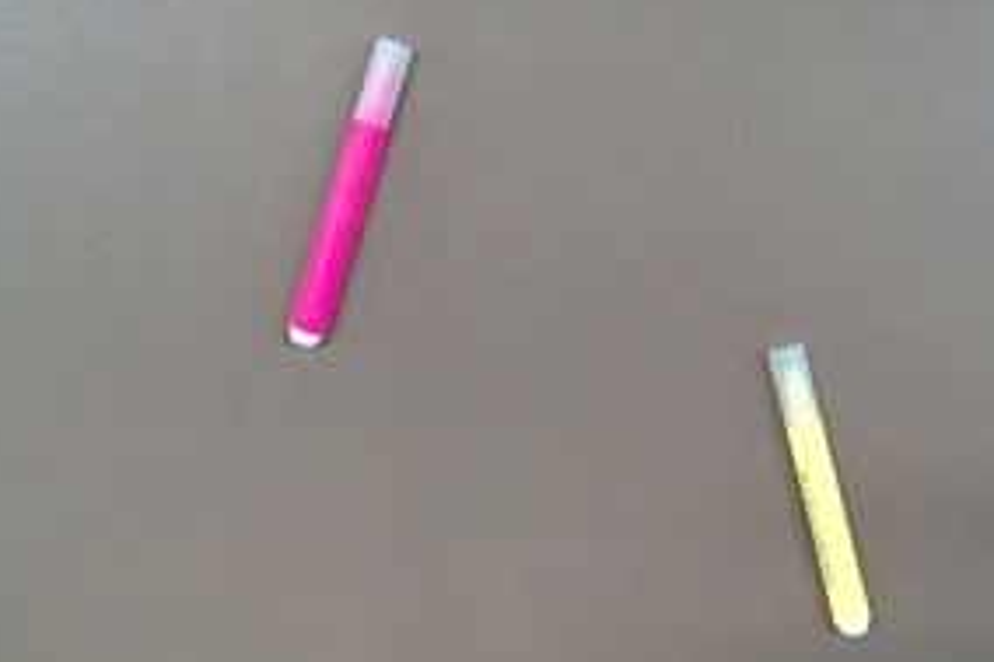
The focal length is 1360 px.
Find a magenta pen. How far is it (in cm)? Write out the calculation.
Pixel: (316, 302)
Opposite edges: (305, 344), (393, 45)
Size in pixels = √((393 - 305)² + (344 - 45)²) = 312 px
True size ≈ 13.2 cm
Depth = focal length · true size / size in pixels = 1360 · 13.2 / 312 = 57.5 cm
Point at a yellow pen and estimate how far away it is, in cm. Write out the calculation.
Pixel: (792, 362)
Opposite edges: (785, 349), (856, 634)
Size in pixels = √((856 - 785)² + (634 - 349)²) = 294 px
True size ≈ 13.2 cm
Depth = focal length · true size / size in pixels = 1360 · 13.2 / 294 = 61.1 cm
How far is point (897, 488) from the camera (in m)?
0.599
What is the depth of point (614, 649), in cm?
61.1
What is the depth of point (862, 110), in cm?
57.5
